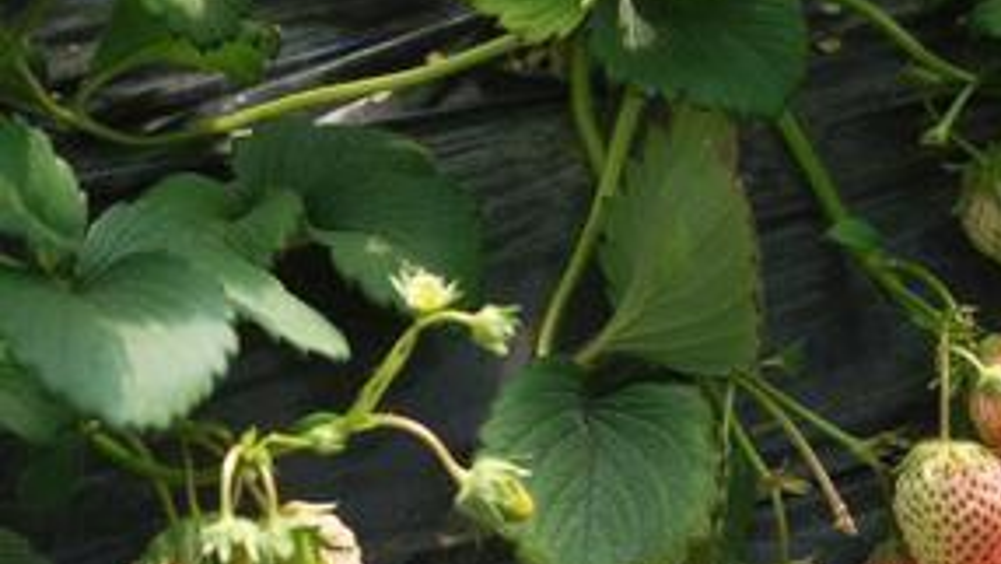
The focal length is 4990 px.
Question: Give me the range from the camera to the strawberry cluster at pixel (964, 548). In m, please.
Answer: 0.940 meters, roughly.

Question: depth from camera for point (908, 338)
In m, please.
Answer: Its depth is about 1.001 meters.

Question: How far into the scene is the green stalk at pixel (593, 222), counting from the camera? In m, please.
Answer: I'd estimate 0.965 meters.

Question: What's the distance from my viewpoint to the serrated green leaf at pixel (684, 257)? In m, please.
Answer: It's 0.946 meters away.

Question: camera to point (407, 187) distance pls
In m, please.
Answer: 0.954 meters.

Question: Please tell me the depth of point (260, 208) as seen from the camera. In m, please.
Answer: 0.936 meters or so.

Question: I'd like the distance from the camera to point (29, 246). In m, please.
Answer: 0.885 meters, roughly.

